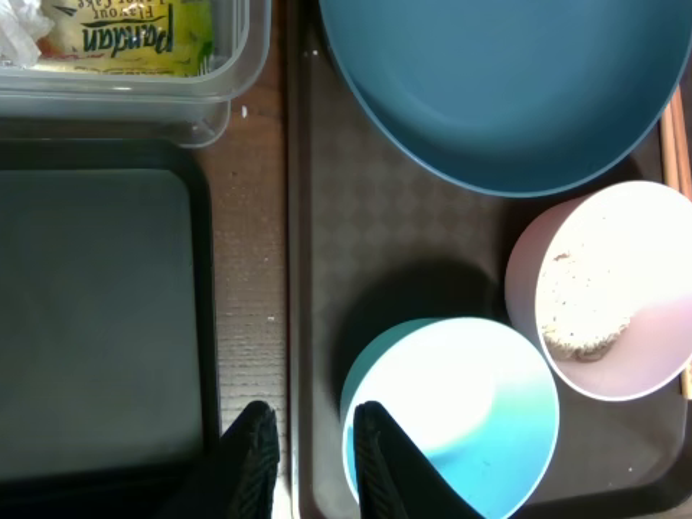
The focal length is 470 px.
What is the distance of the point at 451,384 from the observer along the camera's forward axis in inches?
11.17

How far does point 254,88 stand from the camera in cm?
24.0

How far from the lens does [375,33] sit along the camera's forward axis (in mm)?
251

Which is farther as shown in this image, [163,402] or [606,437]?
[606,437]

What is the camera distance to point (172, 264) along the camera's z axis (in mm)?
236

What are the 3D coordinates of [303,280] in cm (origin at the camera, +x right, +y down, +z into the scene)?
(-2.4, 1.1, 25.6)

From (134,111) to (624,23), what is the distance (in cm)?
26.5

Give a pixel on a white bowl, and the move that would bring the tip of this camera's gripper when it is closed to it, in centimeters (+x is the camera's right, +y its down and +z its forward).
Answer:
[617,281], offset (17.8, -2.0, 21.1)

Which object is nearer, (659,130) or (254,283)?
(254,283)

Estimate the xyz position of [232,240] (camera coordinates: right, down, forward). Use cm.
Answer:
(-6.0, -1.0, 24.4)

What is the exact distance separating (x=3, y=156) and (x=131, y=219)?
6.5 centimetres

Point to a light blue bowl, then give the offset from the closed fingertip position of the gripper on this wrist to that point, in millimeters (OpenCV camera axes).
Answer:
(451,418), offset (72, 62, 192)

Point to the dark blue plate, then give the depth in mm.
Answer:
[509, 87], 280 mm

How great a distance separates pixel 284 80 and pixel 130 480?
0.228 meters

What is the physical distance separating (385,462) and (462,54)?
25.4cm

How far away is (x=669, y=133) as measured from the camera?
309 mm

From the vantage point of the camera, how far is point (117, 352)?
233 millimetres

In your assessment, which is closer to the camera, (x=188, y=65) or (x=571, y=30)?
(x=188, y=65)

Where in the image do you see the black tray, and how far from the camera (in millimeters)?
(19,302), 217 millimeters

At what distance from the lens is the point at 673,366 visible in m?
0.281

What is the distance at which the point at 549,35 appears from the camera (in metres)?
0.283

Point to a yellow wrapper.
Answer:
[127,32]

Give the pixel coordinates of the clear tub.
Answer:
(62, 101)
